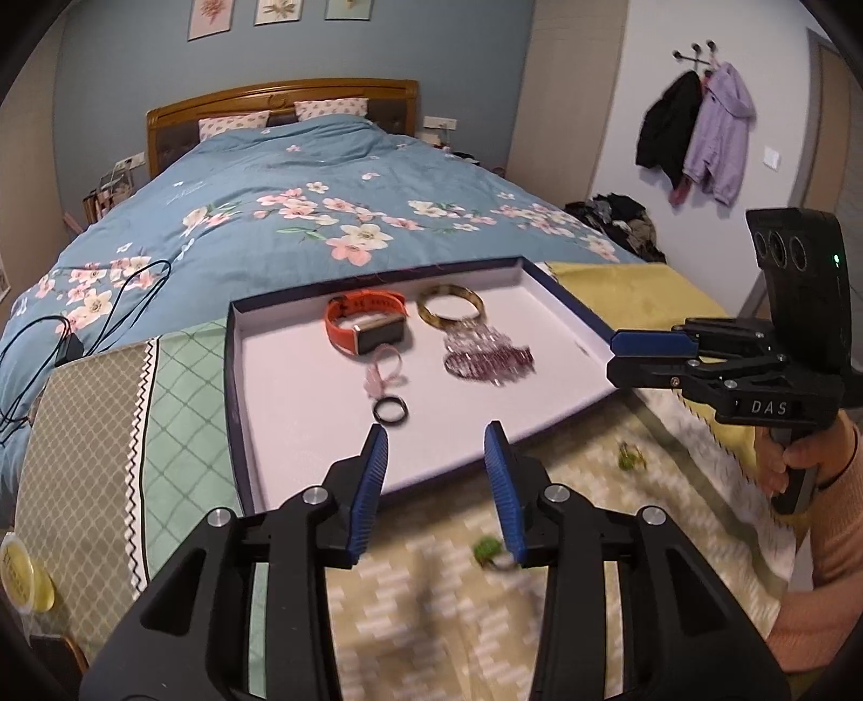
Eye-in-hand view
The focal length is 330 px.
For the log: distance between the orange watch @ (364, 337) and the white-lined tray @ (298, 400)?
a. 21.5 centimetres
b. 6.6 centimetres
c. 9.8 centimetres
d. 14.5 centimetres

b.

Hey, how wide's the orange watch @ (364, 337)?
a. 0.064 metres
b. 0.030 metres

a.

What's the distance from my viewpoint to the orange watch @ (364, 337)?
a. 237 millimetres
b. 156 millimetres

a.

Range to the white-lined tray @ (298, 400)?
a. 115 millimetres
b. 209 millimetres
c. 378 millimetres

b.

